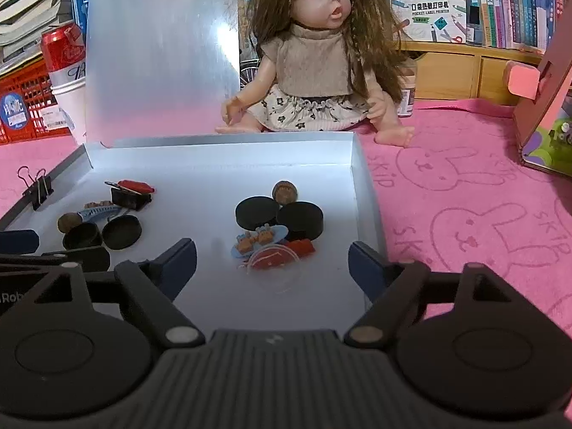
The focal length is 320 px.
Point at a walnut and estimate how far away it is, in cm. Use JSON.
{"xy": [286, 191], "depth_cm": 23.5}
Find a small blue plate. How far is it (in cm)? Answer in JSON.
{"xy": [256, 239], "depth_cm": 19.6}
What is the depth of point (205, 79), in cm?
37.3
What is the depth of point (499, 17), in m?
0.339
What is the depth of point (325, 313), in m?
0.156
